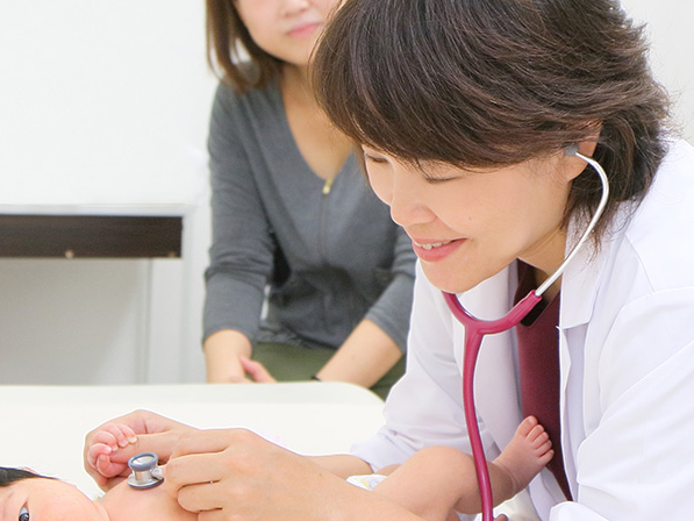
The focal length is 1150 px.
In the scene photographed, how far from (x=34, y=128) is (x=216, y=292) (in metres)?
1.19

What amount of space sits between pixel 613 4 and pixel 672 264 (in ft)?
0.74

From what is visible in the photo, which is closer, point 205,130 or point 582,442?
point 582,442

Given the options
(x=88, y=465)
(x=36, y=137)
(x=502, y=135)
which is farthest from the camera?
(x=36, y=137)

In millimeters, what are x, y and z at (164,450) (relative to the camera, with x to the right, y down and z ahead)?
(-173, 181, 1113)

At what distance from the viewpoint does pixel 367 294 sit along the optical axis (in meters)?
2.28

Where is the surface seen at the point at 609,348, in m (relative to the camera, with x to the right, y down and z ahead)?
(0.21, 0.07, 0.89)

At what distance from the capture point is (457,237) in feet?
3.12

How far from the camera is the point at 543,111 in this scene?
0.87 meters

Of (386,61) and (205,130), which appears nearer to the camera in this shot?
(386,61)

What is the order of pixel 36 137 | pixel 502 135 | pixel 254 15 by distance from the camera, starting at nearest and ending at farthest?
pixel 502 135
pixel 254 15
pixel 36 137

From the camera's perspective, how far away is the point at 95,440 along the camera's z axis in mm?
1194

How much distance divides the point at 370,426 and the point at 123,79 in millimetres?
1809

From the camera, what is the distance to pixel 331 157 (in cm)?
224

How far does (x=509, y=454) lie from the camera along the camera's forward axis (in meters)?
1.13

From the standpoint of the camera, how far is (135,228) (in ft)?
9.16

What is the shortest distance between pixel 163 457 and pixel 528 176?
0.47 m

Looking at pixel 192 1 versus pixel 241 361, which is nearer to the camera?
pixel 241 361

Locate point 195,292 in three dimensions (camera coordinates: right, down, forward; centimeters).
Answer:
(-43, 9, 332)

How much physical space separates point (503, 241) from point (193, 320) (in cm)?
248

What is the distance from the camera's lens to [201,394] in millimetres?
1841

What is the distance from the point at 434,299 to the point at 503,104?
397mm

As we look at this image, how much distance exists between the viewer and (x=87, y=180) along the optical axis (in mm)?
3206
